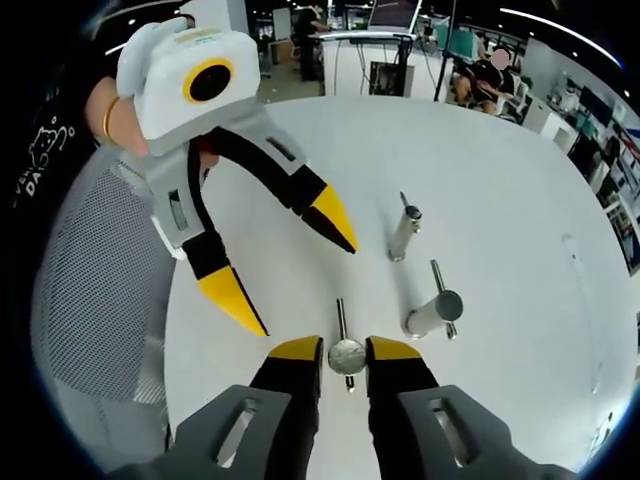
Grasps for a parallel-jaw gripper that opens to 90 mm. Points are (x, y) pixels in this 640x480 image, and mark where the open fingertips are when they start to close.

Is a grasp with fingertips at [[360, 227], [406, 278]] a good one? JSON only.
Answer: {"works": false, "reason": "misses"}

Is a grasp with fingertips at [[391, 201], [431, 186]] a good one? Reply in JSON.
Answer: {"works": false, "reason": "misses"}

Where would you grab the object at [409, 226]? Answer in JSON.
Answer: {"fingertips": [[377, 251], [425, 224]]}

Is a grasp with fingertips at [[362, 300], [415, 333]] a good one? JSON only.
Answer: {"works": false, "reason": "finger_hits_object"}

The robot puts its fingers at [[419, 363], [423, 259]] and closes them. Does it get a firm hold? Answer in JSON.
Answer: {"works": true}

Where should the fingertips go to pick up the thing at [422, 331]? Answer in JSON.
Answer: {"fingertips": [[387, 312], [465, 319]]}

